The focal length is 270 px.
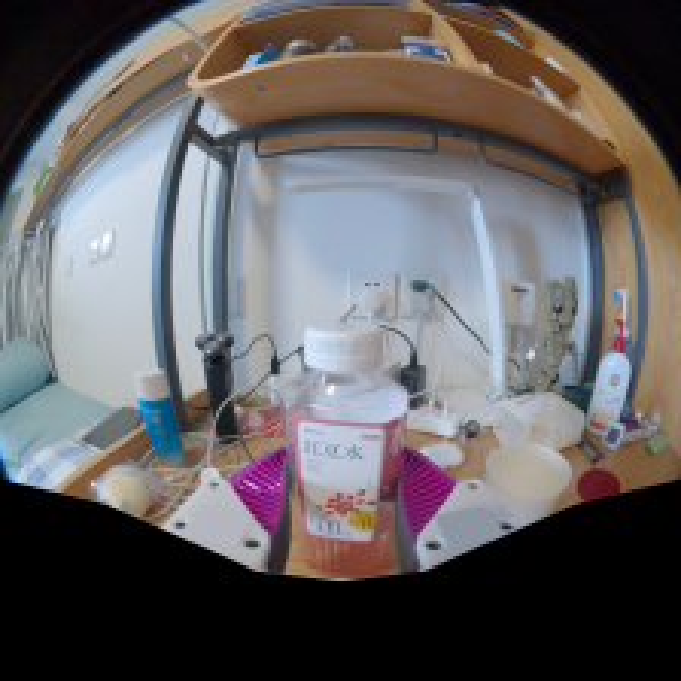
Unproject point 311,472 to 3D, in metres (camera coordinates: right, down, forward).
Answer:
(-0.013, 0.058, 0.105)

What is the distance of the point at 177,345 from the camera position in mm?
525

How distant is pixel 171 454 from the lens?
10.10 inches

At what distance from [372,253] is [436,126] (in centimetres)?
26.4

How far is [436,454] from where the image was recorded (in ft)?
0.945

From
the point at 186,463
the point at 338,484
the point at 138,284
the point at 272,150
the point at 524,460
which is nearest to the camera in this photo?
the point at 338,484

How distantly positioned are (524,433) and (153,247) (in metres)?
0.545

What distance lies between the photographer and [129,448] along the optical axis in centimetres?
24.1

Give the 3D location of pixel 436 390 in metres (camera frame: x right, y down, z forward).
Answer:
(0.181, 0.097, 0.479)

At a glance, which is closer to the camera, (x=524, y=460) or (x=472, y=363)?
(x=524, y=460)

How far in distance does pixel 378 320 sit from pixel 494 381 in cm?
24.1

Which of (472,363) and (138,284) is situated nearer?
(472,363)

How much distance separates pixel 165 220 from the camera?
27.5 centimetres

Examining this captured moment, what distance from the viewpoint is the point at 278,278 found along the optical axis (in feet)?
1.590

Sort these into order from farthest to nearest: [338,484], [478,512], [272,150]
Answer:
[272,150] → [338,484] → [478,512]

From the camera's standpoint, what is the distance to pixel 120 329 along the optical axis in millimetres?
541

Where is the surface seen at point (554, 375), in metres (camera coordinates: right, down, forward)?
(0.362, 0.061, 0.337)

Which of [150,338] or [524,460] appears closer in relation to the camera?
[524,460]

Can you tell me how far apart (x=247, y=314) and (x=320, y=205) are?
0.834 ft

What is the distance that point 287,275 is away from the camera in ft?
1.582

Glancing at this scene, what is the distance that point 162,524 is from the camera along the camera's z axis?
0.541 feet

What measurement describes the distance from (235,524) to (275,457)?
55mm

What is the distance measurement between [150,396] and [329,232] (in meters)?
0.396
